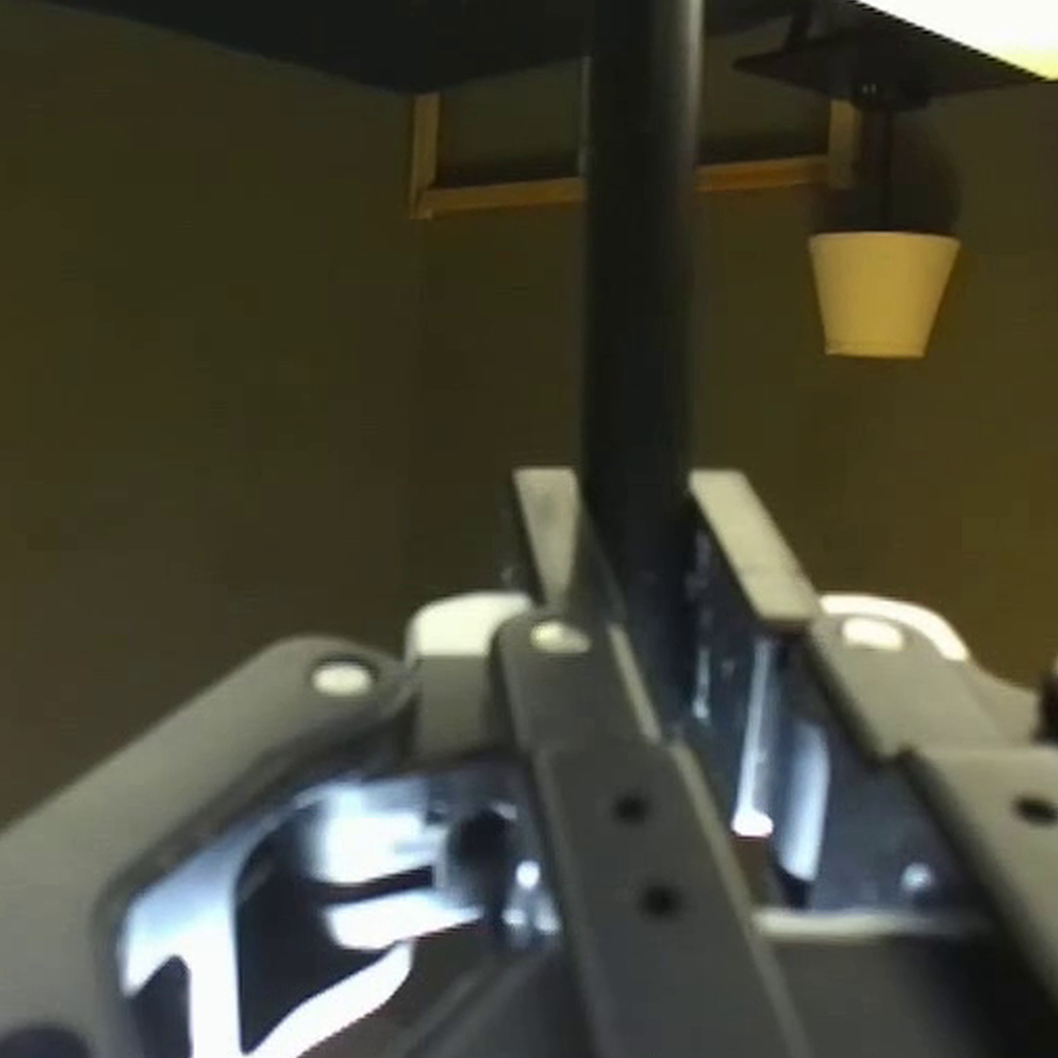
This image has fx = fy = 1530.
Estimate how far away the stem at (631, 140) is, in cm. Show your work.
Physical size ≈ 1.2 cm
Opposite edges: (588, 140), (698, 142)
Size in the image = √((698 - 588)² + (142 - 140)²) = 110 px
Distance = focal length · physical size / size in the image = 1530 · 1.2 / 110 = 16.7 cm
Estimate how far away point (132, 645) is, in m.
2.95
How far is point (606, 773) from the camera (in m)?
0.10
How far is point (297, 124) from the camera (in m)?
3.11
